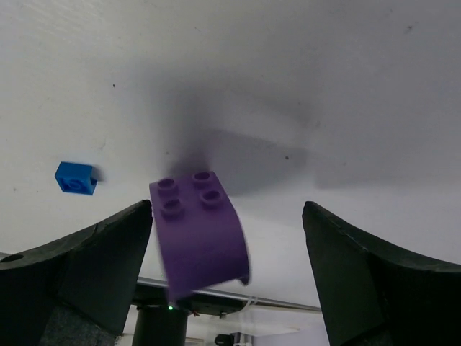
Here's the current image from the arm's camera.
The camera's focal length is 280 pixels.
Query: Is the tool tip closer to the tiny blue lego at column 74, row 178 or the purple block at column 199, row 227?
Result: The purple block.
